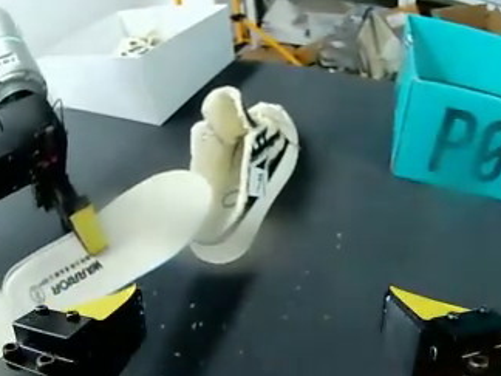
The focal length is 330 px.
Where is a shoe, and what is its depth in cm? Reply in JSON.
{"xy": [266, 149], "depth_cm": 40.1}
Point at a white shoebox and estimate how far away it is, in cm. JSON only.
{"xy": [146, 87], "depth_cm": 51.9}
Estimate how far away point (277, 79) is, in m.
0.657
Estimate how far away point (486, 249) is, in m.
0.337
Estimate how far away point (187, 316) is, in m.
0.320
